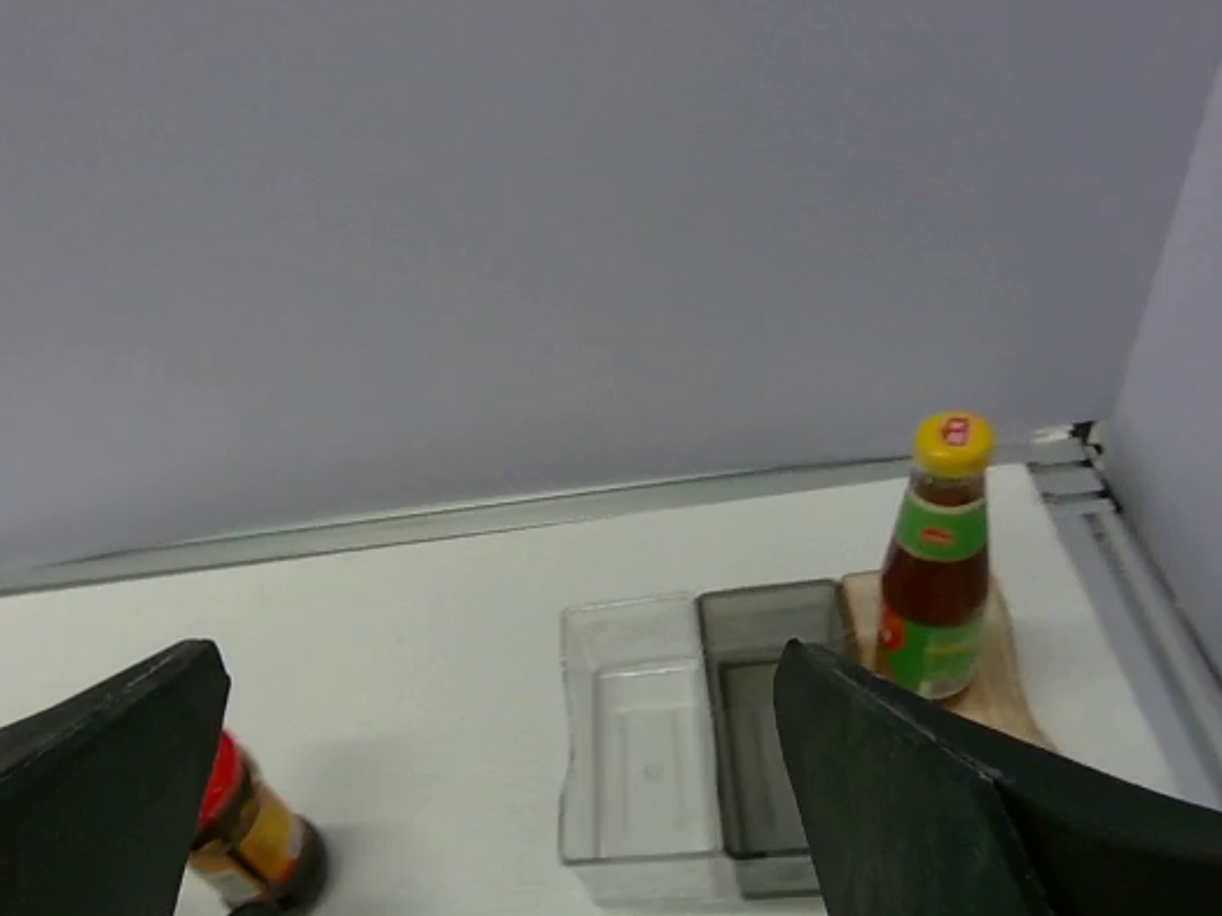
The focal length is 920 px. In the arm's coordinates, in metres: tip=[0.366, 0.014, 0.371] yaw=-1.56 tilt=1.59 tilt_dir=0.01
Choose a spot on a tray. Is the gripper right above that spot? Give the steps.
Tray: pixel (643, 767)
Going straight down, the gripper lands: below the image
Gap right in the image ≈ -0.008 m
Gap up in the image ≈ 0.177 m
Image right, in the arm's axes = (cos(yaw), sin(yaw)) = (cos(-1.56), sin(-1.56)) = (0.011, -1.000)
Image up, in the arm's axes = (-sin(yaw), cos(yaw)) = (1.000, 0.011)
Move = gap right * image right + gap up * image up = -0.008 * (0.011, -1.000) + 0.177 * (1.000, 0.011) = (0.177, 0.010) m
New position = tip + move = (0.366, 0.014) + (0.177, 0.010) = (0.543, 0.024) m
Distance to move = sqrt(0.177^2 + 0.010^2) = 0.177 m
Lined up (within 0.02 m)? 0.177 >= 0.02, so no
